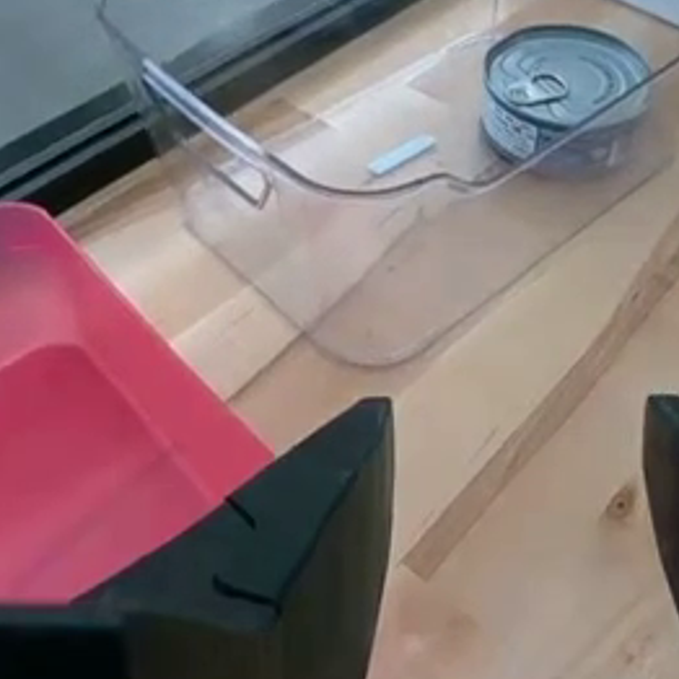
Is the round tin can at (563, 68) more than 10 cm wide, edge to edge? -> nope
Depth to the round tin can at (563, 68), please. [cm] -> The depth is 41.9 cm.
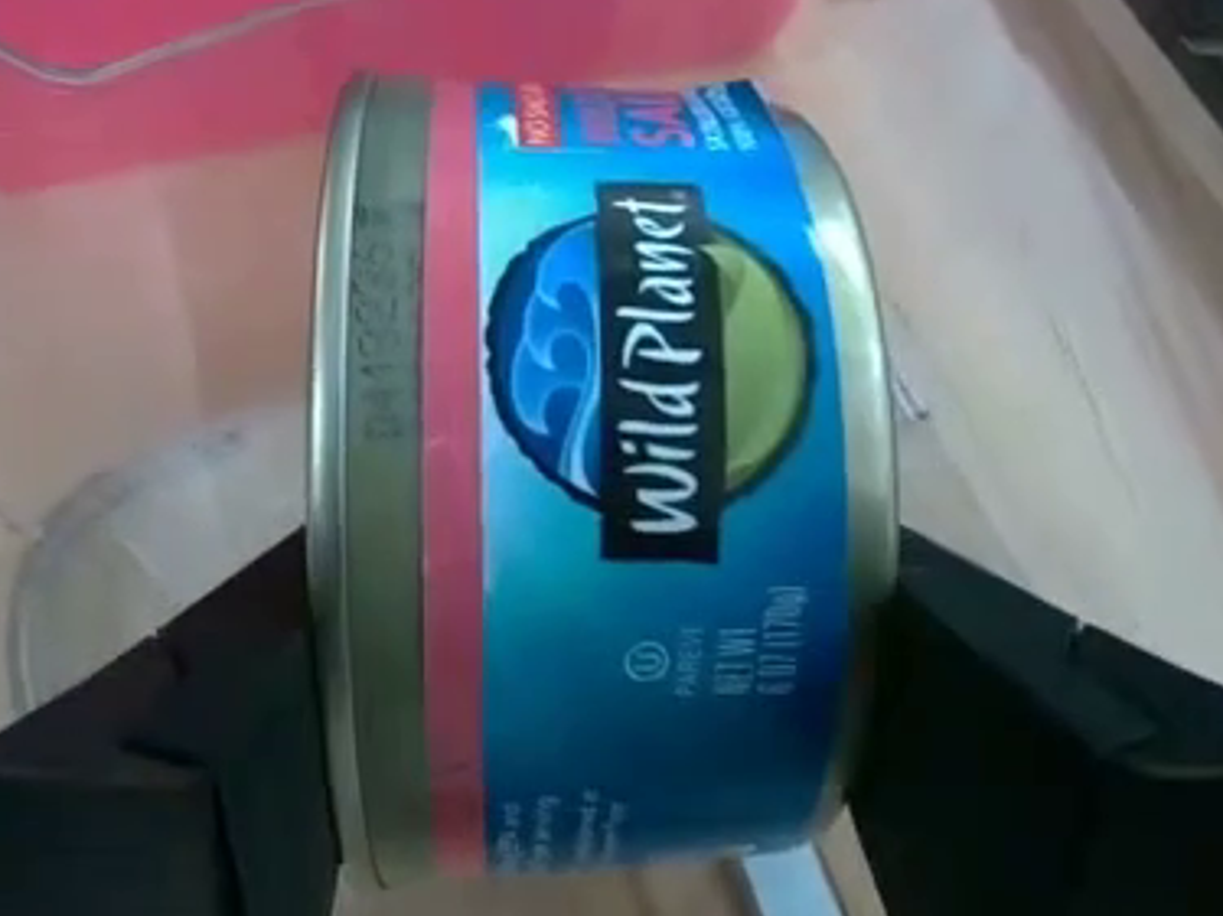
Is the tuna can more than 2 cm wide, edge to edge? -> yep
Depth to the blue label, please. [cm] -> The depth is 7.9 cm.
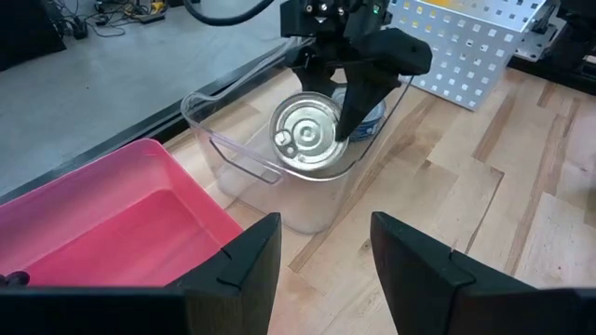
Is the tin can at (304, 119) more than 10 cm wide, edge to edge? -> nope
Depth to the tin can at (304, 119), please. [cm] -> The depth is 32.5 cm.
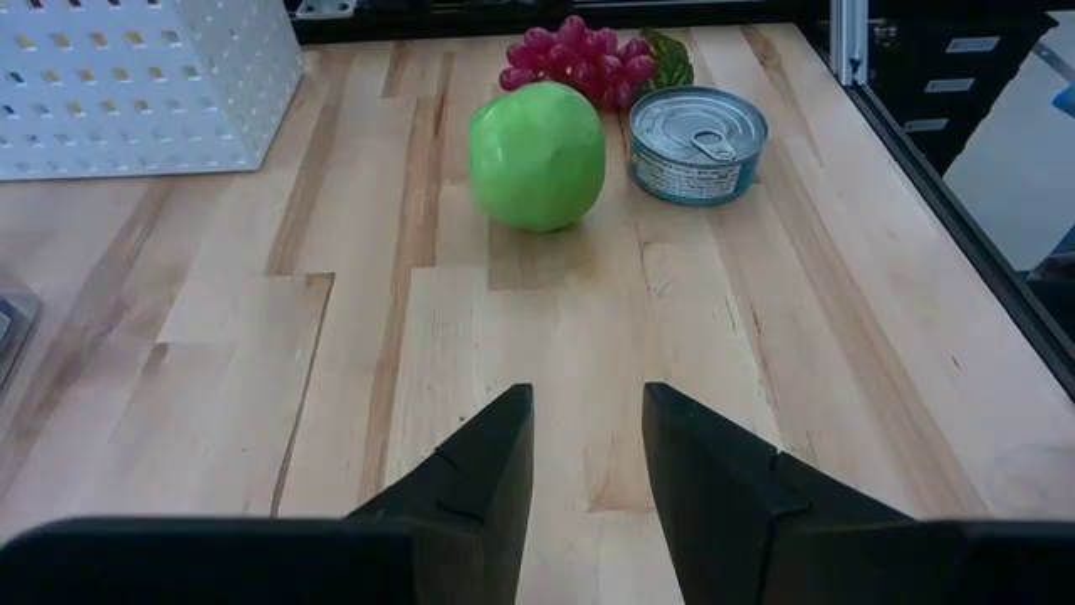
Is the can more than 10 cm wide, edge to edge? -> nope
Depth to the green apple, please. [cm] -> The depth is 27.6 cm.
